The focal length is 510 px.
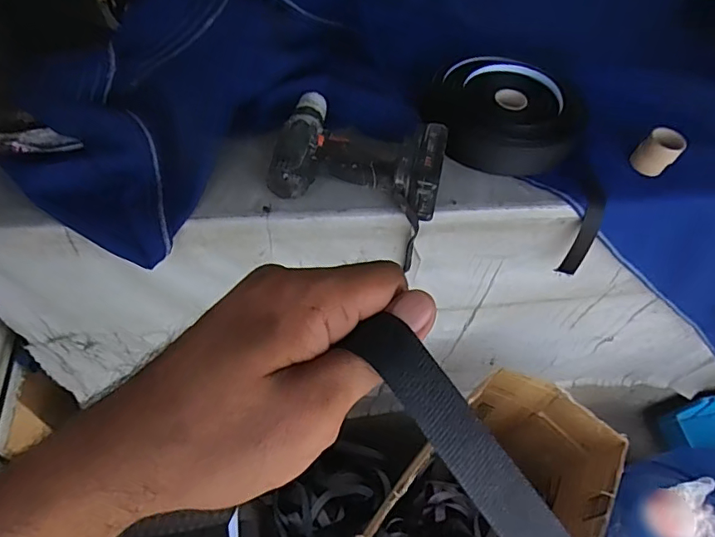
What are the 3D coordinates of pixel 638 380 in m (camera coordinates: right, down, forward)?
(0.714, 0.284, 1.298)

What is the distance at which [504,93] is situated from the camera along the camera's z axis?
0.716 metres

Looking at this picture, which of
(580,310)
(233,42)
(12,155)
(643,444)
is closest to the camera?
(12,155)

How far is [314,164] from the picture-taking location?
0.627 meters

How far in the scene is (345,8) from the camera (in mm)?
773

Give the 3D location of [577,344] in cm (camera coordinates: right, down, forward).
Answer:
(46.8, 16.2, 108.6)

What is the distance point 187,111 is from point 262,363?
1.831 ft

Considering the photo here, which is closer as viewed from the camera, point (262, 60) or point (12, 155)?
point (12, 155)

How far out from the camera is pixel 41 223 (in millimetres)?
590

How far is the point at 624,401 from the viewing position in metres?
1.430

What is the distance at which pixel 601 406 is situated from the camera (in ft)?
4.717

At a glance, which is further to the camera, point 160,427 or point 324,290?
point 324,290

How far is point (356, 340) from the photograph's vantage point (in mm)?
200

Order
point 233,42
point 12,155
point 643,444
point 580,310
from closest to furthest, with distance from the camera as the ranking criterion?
point 12,155 < point 233,42 < point 580,310 < point 643,444

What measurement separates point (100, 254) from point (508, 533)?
1.880 ft

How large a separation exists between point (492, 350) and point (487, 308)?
20.7 cm

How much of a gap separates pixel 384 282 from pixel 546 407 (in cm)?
85.5

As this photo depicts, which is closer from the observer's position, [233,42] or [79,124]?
[79,124]

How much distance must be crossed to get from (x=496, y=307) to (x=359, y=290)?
28.28 inches

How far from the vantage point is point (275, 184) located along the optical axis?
614mm

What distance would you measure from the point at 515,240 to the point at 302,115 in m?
0.341

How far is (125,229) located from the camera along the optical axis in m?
0.592

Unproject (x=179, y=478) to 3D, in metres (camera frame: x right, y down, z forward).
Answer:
(-0.060, 0.071, 0.172)
